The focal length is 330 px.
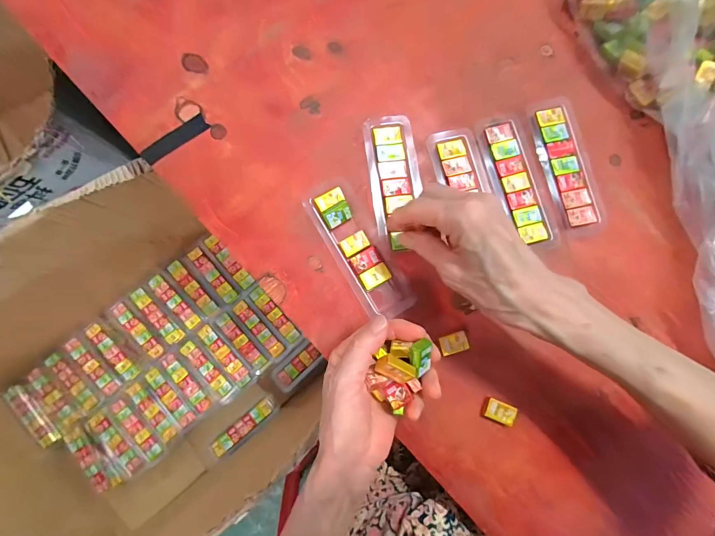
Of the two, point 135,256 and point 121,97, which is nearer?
point 121,97

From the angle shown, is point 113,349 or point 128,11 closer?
point 128,11

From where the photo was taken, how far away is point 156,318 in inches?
24.25

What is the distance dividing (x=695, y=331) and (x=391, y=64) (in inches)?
15.62

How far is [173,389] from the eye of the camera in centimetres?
59.8

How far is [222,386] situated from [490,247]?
0.570 m

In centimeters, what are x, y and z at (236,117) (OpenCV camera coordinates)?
(-11.8, -14.7, 32.0)

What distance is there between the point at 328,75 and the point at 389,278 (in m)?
0.213

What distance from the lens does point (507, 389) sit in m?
0.298

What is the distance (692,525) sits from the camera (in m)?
0.283

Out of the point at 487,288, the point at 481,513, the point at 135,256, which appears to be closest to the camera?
the point at 487,288

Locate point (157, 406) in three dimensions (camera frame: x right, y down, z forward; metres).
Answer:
(-0.363, 0.251, 0.593)

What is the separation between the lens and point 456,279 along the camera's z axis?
8.77 inches

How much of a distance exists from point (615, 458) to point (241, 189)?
417 millimetres

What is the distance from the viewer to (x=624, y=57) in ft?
1.061

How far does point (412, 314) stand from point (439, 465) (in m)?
0.134

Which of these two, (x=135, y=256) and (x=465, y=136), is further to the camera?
(x=135, y=256)

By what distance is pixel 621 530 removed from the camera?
0.946 feet

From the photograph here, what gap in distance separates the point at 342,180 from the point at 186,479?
2.124 feet

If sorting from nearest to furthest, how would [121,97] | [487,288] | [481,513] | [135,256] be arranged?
[487,288] < [481,513] < [121,97] < [135,256]

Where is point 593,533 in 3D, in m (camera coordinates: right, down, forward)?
(0.207, 0.233, 0.286)

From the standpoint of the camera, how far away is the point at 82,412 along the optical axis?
587 millimetres

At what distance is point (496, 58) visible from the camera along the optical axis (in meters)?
0.338
